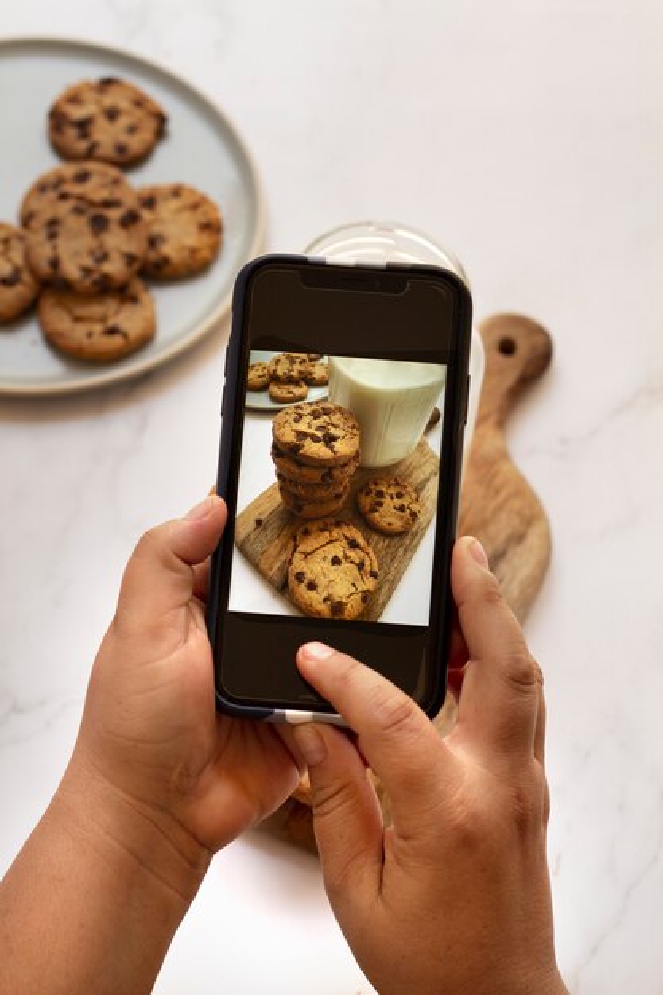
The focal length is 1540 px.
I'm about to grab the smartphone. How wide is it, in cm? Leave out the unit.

7.8

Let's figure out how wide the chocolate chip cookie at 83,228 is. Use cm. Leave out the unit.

5.7

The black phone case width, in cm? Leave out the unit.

7.8

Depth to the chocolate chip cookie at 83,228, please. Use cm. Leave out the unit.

66.0

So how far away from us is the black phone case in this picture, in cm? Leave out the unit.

49.8

